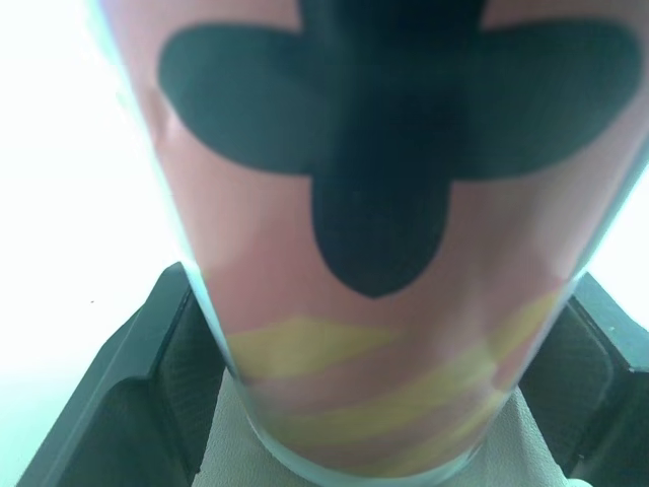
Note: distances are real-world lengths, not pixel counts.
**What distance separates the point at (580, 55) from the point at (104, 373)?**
~0.068 meters

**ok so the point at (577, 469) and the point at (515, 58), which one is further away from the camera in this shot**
the point at (577, 469)

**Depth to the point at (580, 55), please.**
~0.038 meters

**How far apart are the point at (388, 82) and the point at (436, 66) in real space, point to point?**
~0.005 meters

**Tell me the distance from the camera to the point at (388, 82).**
~0.038 meters

